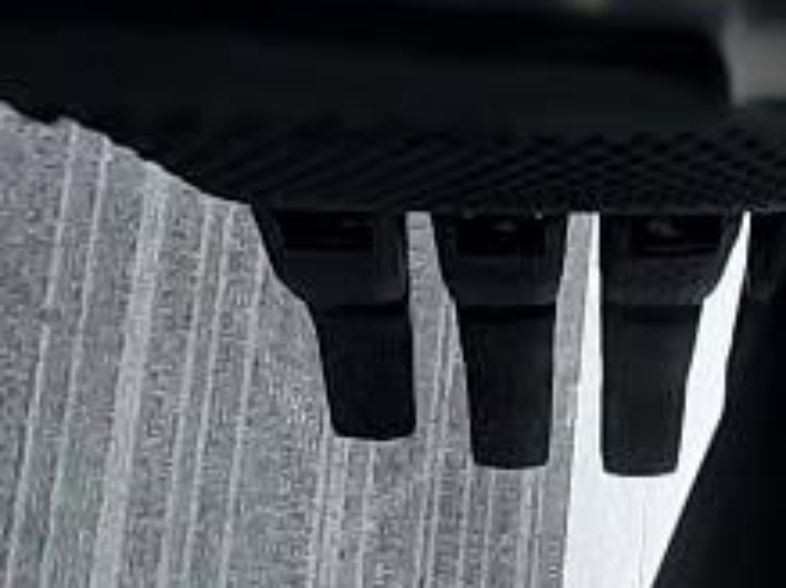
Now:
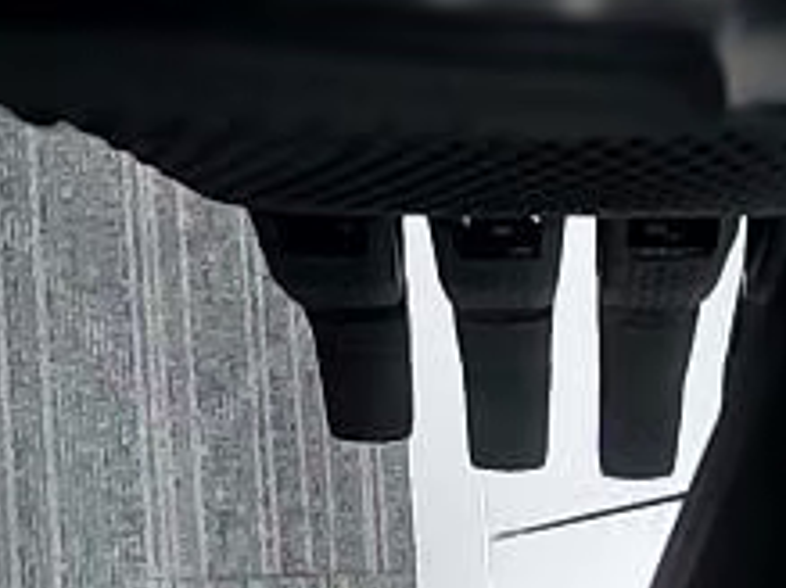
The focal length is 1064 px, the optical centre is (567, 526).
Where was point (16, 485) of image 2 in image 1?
[194, 538]
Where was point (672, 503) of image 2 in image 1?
out of view
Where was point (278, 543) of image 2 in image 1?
out of view
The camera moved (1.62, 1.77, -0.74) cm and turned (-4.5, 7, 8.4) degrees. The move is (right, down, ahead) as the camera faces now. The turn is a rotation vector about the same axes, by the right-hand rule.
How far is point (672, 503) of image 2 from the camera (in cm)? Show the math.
In image 1: out of view, so can't triangulate
Estimated depth ≈ 48.3 cm
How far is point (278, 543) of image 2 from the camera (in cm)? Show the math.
In image 1: out of view, so can't triangulate
Estimated depth ≈ 63.8 cm
